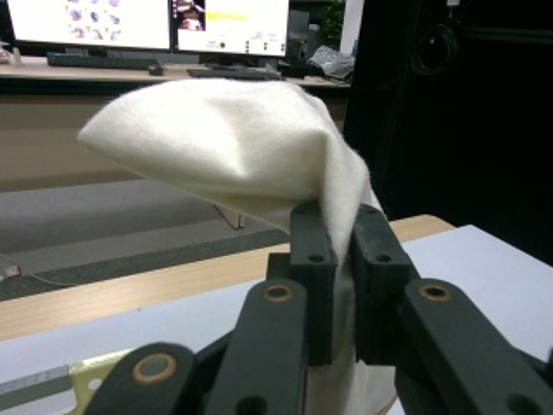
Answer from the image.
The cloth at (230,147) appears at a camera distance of 0.109 m.
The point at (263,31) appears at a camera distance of 1.965 m.
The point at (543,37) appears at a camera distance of 0.992 m.
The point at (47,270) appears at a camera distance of 1.600 m.
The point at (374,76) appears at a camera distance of 1.428 m.
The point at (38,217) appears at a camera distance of 1.992 m.
